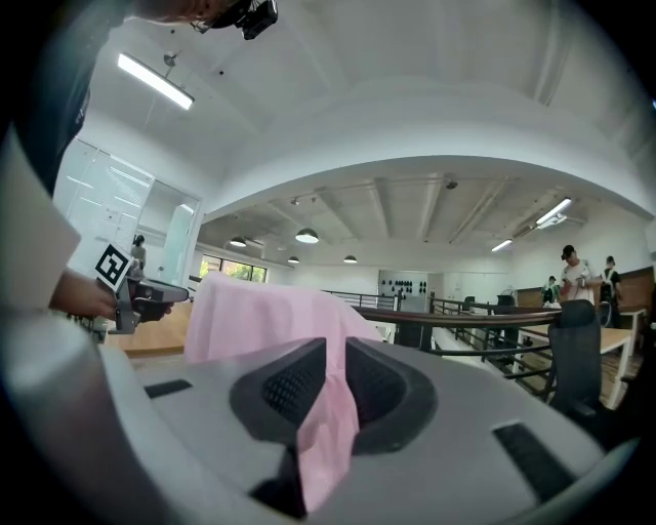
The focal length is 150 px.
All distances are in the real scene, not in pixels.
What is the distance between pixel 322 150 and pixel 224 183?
7.390 feet

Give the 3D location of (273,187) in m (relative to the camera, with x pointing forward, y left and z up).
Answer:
(1.722, 0.726, 0.901)

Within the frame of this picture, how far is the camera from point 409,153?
3.579 feet

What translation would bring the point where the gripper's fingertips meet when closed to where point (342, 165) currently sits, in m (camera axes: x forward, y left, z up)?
(1.231, -0.105, 0.960)

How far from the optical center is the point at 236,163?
2525 mm

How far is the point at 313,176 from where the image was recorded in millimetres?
1503

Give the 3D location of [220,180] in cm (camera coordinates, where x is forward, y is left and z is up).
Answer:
(264.7, 236.4, 169.1)

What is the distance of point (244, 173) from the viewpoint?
7.236ft

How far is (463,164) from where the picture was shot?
96.3 cm

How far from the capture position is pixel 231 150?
2.703 m

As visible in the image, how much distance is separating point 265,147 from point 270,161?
55.0 cm

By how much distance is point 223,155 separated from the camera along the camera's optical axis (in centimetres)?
261.4

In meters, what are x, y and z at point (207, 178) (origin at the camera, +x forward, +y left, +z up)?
(2.402, 2.519, 1.651)

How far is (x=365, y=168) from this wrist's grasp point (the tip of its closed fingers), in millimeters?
1536

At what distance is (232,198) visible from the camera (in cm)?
215.0

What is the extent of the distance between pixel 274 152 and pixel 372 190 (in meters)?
2.793

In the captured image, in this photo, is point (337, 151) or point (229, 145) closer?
point (337, 151)

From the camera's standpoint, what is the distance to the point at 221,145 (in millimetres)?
2477

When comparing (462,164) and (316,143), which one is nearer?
(462,164)

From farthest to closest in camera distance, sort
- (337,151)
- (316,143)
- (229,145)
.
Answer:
1. (229,145)
2. (316,143)
3. (337,151)

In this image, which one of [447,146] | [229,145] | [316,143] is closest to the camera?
[447,146]

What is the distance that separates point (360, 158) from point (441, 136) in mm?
795

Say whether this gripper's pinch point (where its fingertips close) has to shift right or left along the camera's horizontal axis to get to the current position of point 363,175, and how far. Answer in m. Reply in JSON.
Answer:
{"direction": "right", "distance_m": 0.310}

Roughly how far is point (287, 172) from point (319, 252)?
198.20 inches

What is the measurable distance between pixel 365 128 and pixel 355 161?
0.540 m
